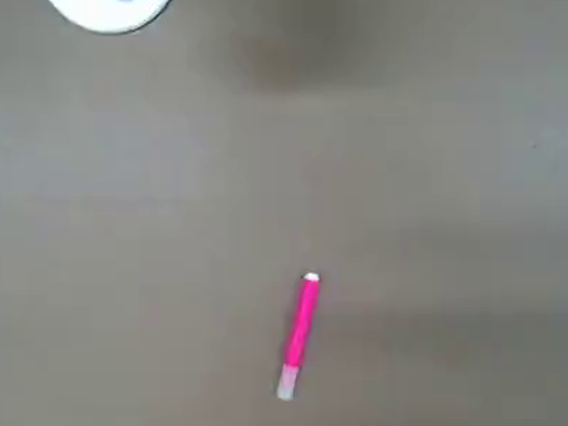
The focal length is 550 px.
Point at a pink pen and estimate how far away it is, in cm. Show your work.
Position in the image: (299, 335)
Endpoints: (283, 400), (313, 272)
Span in pixels = √((313 − 283)² + (400 − 272)²) = 131 px
Physical span ≈ 13.6 cm
Distance from the camera = focal length × physical span ÷ span in pixels = 550 × 13.6 ÷ 131 = 57.1 cm
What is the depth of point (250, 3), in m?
0.51
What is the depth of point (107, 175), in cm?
54.5
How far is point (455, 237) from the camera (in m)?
0.53
